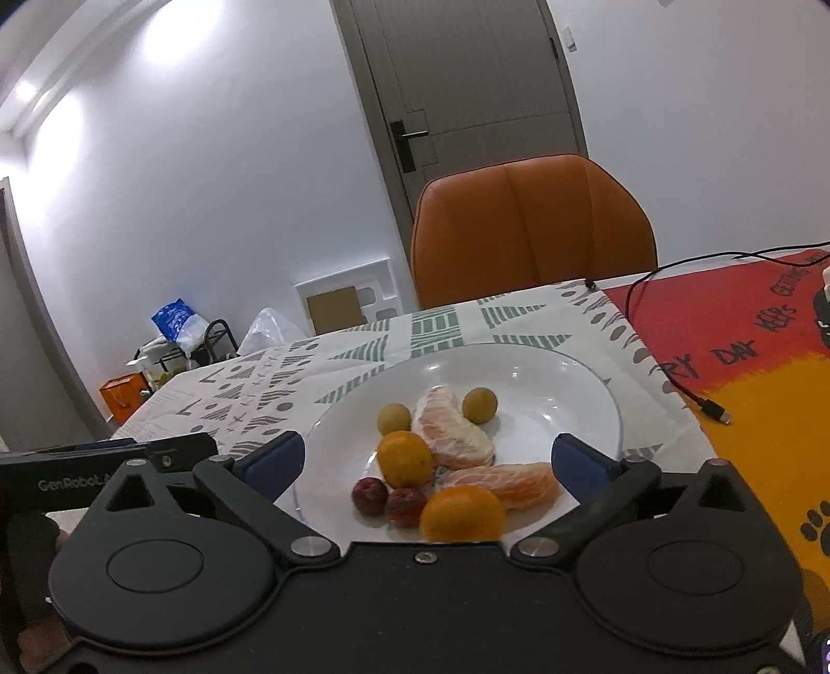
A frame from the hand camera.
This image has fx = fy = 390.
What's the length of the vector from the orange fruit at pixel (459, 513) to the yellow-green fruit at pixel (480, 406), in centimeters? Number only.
10.4
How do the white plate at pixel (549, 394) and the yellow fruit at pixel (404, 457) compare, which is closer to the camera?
yellow fruit
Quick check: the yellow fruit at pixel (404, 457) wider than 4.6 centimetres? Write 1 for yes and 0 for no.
0
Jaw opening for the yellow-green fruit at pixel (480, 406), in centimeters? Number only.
2.6
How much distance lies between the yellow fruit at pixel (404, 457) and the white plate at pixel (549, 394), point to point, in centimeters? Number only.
11.0
